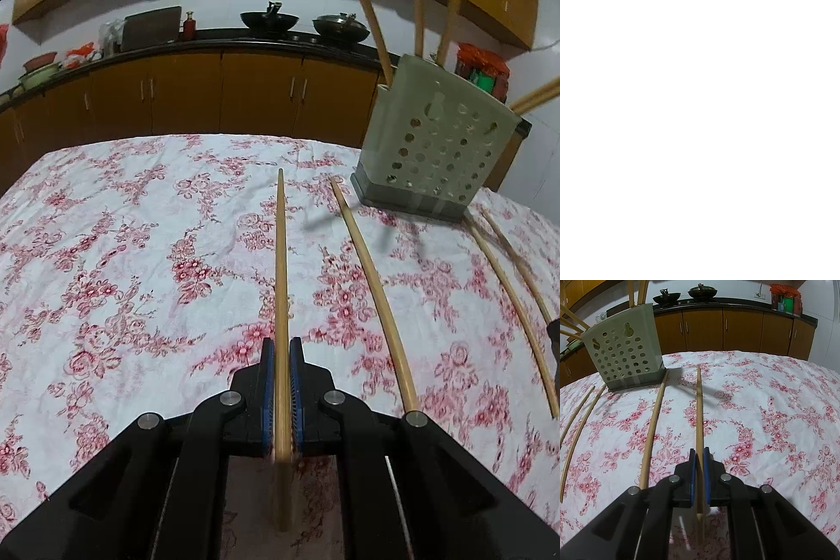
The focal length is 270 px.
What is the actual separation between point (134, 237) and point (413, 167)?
0.769 ft

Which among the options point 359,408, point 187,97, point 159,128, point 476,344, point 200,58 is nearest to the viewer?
point 359,408

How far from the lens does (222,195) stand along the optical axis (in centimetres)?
21.3

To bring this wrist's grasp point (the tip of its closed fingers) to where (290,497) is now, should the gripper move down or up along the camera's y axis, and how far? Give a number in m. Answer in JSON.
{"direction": "down", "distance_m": 0.059}

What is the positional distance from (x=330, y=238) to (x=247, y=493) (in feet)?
0.559

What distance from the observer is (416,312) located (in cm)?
15.8

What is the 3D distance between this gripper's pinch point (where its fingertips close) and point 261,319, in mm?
21

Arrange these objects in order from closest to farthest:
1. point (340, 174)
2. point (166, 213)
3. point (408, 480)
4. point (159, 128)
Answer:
point (408, 480) < point (166, 213) < point (340, 174) < point (159, 128)

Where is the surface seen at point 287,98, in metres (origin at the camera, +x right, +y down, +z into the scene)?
(0.038, -0.888, 1.087)

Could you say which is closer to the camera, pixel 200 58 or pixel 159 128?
pixel 200 58

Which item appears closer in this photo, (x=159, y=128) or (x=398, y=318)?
(x=398, y=318)

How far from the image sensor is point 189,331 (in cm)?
13.3

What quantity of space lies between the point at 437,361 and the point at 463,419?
4.2cm

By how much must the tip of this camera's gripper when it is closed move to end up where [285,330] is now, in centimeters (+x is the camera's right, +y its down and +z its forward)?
(0.2, -0.9, 0.2)

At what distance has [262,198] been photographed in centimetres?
21.5

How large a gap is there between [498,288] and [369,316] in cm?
15.5

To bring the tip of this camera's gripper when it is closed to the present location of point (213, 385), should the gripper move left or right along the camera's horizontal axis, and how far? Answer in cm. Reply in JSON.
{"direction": "left", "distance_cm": 3.2}

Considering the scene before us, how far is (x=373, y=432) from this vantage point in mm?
62

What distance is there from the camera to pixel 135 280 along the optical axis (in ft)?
0.487

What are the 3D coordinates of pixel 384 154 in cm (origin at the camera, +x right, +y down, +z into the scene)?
(8.7, -10.4, 19.2)

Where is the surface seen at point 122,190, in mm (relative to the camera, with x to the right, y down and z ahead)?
(-148, -84, 208)

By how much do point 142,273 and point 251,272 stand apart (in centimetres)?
7.0

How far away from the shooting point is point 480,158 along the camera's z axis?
17.8 centimetres

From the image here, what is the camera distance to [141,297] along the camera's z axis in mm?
141

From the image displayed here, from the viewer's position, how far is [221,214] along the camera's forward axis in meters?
0.196

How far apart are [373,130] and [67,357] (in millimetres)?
284
